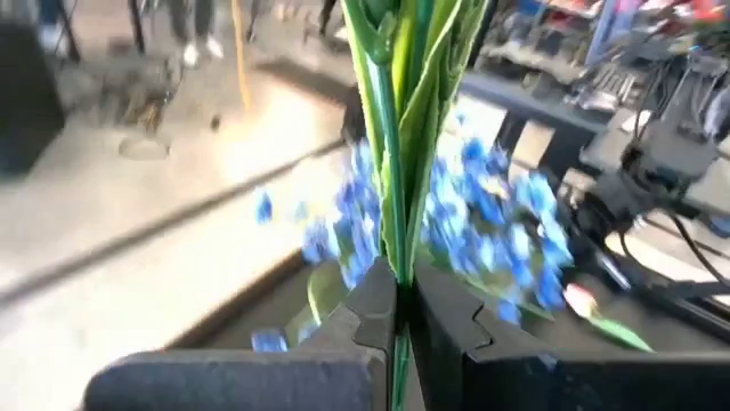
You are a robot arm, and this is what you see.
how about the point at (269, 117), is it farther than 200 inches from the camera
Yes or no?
No.

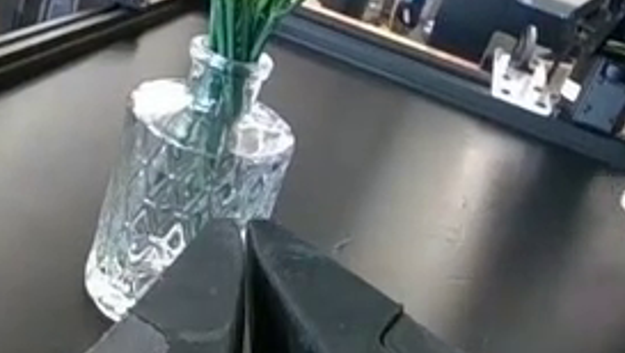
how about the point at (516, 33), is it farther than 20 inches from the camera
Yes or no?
Yes.

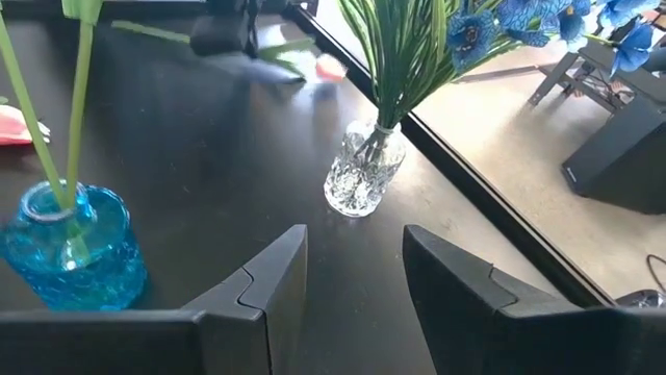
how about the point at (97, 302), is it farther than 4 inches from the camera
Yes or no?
Yes.

